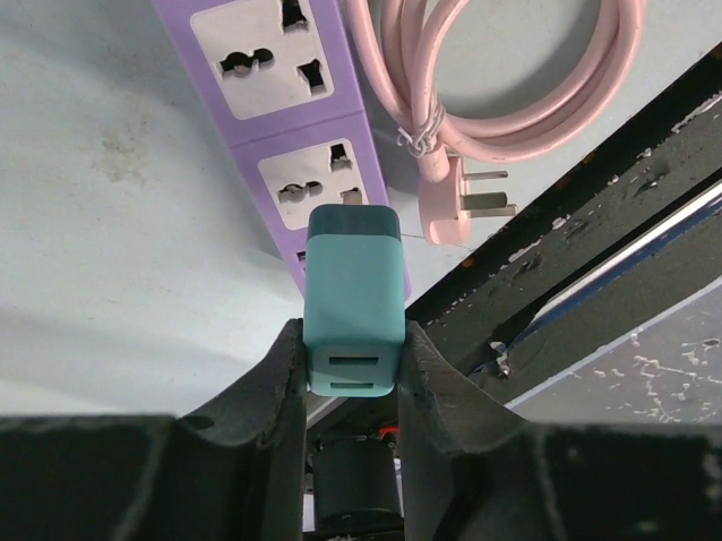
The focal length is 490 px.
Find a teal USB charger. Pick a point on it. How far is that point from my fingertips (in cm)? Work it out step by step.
Where the fingertips would meet: pixel (357, 328), depth ≈ 14.9 cm
Teal USB charger: pixel (353, 326), depth ≈ 12.2 cm
Forward = object depth - fingertip depth = 12.2 - 14.9 = -2.7 cm
Right of the fingertips ≈ -0.1 cm
Down from the fingertips ≈ -0.4 cm
Distance = √(forward² + right² + down²) = √((-2.7)² + (-0.1)² + (-0.4)²) = 2.7 cm
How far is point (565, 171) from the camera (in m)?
0.22
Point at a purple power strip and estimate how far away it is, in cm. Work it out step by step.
Location: (324, 121)
Edges: (228, 145), (357, 81)
Span in pixels = √((357 - 228)² + (145 - 81)²) = 144 px
Actual span ≈ 4.8 cm
Depth = focal length · actual span / span in pixels = 490 · 4.8 / 144 = 16.3 cm
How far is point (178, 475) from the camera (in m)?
0.04
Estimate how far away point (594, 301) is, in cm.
28.7
